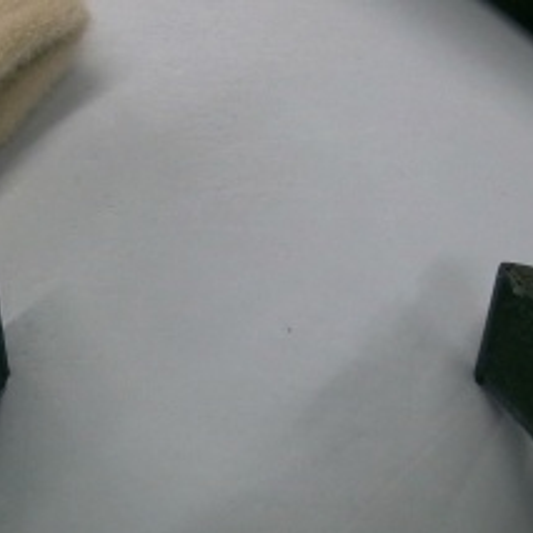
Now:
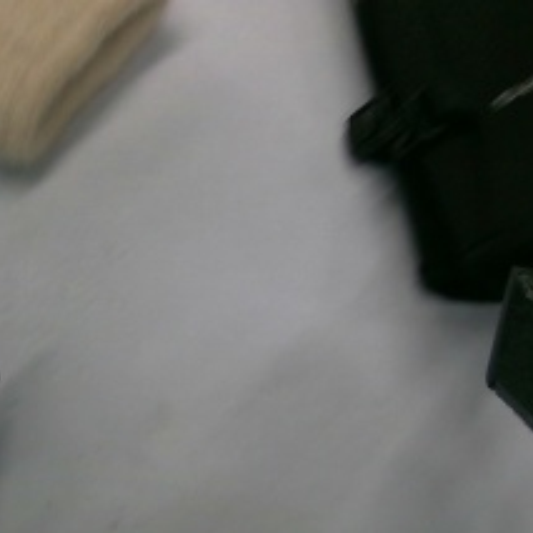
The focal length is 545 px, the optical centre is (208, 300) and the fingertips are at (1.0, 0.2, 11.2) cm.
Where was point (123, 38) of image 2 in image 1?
[13, 93]
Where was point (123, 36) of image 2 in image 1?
[13, 90]
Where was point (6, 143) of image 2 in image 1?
out of view
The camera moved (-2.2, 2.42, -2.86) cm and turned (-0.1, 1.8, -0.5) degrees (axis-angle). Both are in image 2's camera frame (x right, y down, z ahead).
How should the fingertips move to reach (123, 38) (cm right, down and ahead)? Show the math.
Same point in image 1: (13, 93)
Lens distortion: small
With the camera's turn undone = (13, 93) rotated by (0.1, -1.8, 0.5) degrees = (-5, 88)
Shift in x = -5 − 123 = -128 px
Pixels from centre = -5 − 208 = -213 px
Depth = (focal length × move right − pixels from centre × move ahead) ÷ shift = (545 × (-2.2) − (-213) × (-2.86)) ÷ (-128) = (-1199 − 609.18) ÷ (-128) = -1808.18 ÷ (-128) = 14.1 cm
Right of the camera = (x − centre x) × depth ÷ focal length = (123 − 208) × 14.1 ÷ 545 = -2.2 cm
Down from the camera = (y − centre y) × depth ÷ focal length = (38 − 300) × 14.1 ÷ 545 = -6.8 cm
From the fingertips = (right, down, depth) − fingertips = (-2.2, -6.8, 14.1) − (1.0, 0.2, 11.2) = (-3.2, -7.0, 2.9) cm
Between the fingers? no
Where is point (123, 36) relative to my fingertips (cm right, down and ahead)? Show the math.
Same point in image 1: (13, 90)
Lens distortion: small
With the camera's turn undone = (13, 90) rotated by (0.1, -1.8, 0.5) degrees = (-5, 85)
Shift in x = -5 − 123 = -128 px
Pixels from centre = -5 − 208 = -213 px
Depth = (focal length × move right − pixels from centre × move ahead) ÷ shift = (545 × (-2.2) − (-213) × (-2.86)) ÷ (-128) = (-1199 − 609.18) ÷ (-128) = -1808.18 ÷ (-128) = 14.1 cm
Right of the camera = (x − centre x) × depth ÷ focal length = (123 − 208) × 14.1 ÷ 545 = -2.2 cm
Down from the camera = (y − centre y) × depth ÷ focal length = (36 − 300) × 14.1 ÷ 545 = -6.8 cm
From the fingertips = (right, down, depth) − fingertips = (-2.2, -6.8, 14.1) − (1.0, 0.2, 11.2) = (-3.2, -7.0, 2.9) cm
Between the fingers? no
